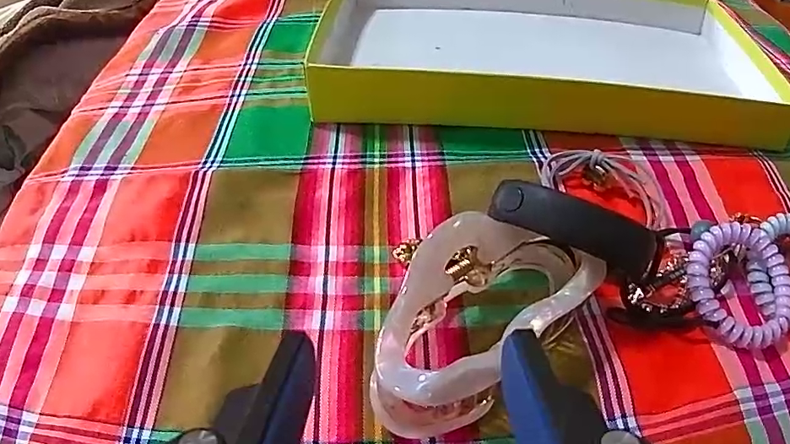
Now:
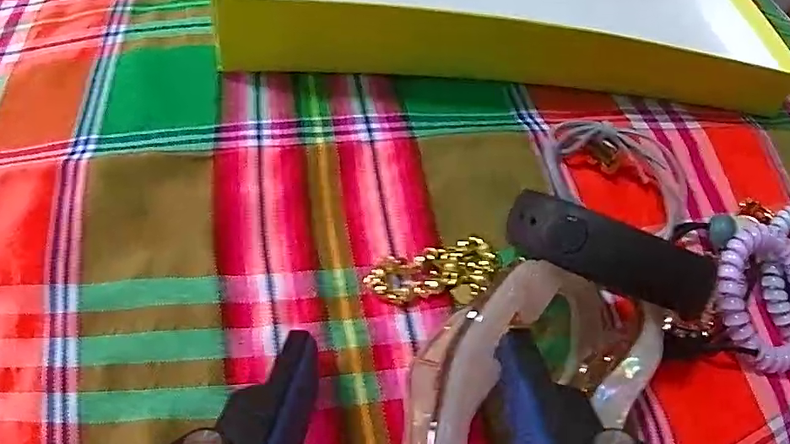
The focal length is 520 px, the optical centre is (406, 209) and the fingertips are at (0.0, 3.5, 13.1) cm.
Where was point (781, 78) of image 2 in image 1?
[780, 111]
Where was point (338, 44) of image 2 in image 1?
[393, 100]
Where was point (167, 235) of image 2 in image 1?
[261, 218]
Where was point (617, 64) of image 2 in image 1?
[624, 109]
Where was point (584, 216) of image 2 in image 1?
[528, 190]
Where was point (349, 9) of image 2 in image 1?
[407, 75]
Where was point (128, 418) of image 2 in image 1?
[213, 325]
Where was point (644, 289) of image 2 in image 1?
[581, 243]
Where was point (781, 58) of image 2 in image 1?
[786, 94]
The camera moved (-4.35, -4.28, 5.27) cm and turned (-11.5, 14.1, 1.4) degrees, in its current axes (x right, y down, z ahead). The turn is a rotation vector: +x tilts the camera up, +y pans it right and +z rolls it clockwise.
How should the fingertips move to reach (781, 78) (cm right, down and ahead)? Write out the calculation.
Same point in image 1: (780, 111)
Lens distortion: large, but it mostly cancels out here
Without the rotation = (780, 111) rotated by (11.5, -14.1, -1.4) degrees = (623, 11)
Parallax in x = 623 - 781 = -158 px
Pixels from centre = 623 - 406 = 217 px
Depth = (focal length * move right - pixels from centre * move ahead) / parallax = (520 * (-4.35) - 217 * 5.27) / (-158) = (-2262 - 1143.59) / (-158) = -3405.59 / (-158) = 21.6 cm
Right of the camera: about 19.9 cm
Down from the camera: about -6.9 cm
From the fingertips = (right, down, depth) - fingertips = (19.9, -6.9, 21.6) - (0.0, 3.5, 13.1) = (19.9, -10.4, 8.5) cm
Is that point where the fingertips would close? no
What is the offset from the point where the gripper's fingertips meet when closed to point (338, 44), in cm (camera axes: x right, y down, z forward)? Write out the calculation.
Same point in image 1: (393, 100)
Lens distortion: small
Without the rotation = (393, 100) rotated by (11.5, -14.1, -1.4) degrees = (251, -21)
Parallax in x = 251 - 338 = -87 px
Pixels from centre = 251 - 406 = -155 px
Depth = (focal length * move right - pixels from centre * move ahead) / parallax = (520 * (-4.35) - (-155) * 5.27) / (-87) = (-2262 - (-816.85)) / (-87) = -1445.15 / (-87) = 16.6 cm
Right of the camera: about -2.3 cm
Down from the camera: about -5.5 cm
From the fingertips = (right, down, depth) - fingertips = (-2.3, -5.5, 16.6) - (0.0, 3.5, 13.1) = (-2.3, -9.0, 3.5) cm
Is that point where the fingertips would close? no
